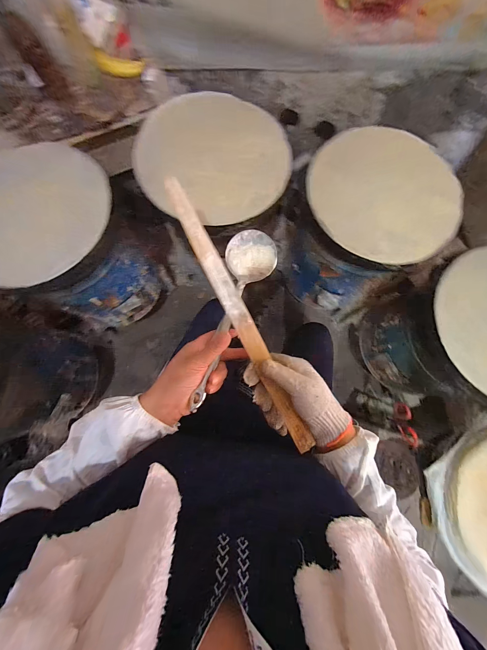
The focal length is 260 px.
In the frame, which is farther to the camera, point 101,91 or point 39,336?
point 101,91

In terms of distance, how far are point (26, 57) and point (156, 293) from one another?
0.78m

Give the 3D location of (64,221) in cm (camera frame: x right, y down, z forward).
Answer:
(-53.5, -31.0, 77.6)

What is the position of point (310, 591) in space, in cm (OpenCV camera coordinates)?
(4.8, 19.3, 18.8)

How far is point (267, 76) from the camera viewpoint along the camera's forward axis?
1.07 meters

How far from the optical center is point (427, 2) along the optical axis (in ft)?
2.70

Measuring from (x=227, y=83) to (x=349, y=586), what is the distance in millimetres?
1538

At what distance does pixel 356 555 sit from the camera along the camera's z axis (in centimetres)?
19.9

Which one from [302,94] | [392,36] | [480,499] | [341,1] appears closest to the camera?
[480,499]

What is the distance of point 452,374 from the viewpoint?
0.63m

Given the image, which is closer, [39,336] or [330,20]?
[39,336]

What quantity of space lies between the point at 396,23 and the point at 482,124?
58.5cm

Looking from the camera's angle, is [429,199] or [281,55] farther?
[281,55]

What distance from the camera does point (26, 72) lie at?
782 mm

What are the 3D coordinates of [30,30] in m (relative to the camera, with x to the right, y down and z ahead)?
(-0.610, -0.841, 0.741)

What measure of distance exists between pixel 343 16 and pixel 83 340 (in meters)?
1.59

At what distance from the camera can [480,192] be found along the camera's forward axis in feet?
3.65

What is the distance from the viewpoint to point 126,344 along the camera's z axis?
1.27 m

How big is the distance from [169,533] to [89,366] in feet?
3.19

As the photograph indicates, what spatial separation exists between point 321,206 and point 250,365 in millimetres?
479

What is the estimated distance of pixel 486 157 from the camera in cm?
105.0

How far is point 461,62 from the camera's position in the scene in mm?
974

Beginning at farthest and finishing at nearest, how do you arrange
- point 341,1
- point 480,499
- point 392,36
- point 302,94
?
point 302,94
point 392,36
point 341,1
point 480,499
